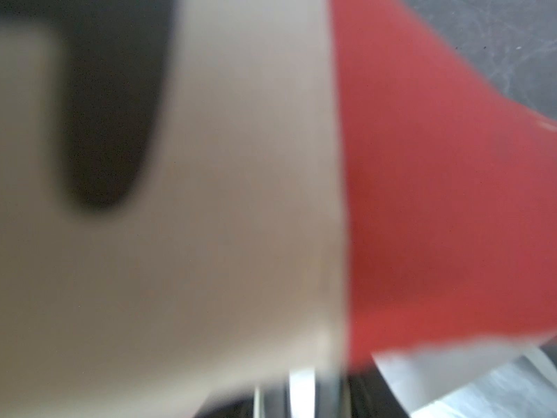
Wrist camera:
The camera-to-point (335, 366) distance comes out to 75 mm.
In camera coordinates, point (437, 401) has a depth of 118 mm.
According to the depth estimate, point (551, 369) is 91 mm from the camera.
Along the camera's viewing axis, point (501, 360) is 103 mm out.
